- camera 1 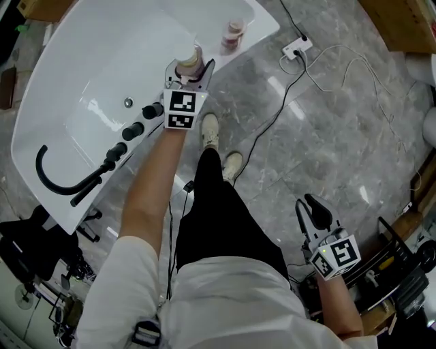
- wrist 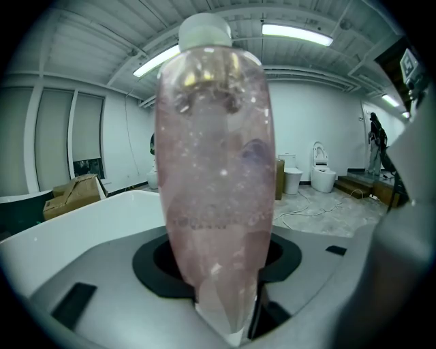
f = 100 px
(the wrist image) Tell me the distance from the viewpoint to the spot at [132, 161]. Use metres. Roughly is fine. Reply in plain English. In camera coordinates, the spot at [132, 161] has a depth of 2.4 metres.
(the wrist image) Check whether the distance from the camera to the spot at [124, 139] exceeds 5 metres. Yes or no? No.
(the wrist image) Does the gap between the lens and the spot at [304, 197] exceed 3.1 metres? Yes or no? No.
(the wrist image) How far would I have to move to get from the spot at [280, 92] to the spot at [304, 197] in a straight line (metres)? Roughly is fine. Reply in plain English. The estimated distance from the spot at [304, 197] to the spot at [280, 92] is 2.2 metres.
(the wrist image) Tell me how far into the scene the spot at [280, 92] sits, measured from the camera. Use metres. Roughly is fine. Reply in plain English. The spot at [280, 92] appears at a camera distance of 1.7 metres.
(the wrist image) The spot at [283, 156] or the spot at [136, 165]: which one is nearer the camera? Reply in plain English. Of the spot at [283, 156] and the spot at [136, 165], the one in front from the camera's view is the spot at [283, 156].
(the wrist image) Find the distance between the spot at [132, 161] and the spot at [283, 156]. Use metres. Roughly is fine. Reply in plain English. Straight-line distance, the spot at [132, 161] to the spot at [283, 156]: 3.7 metres.
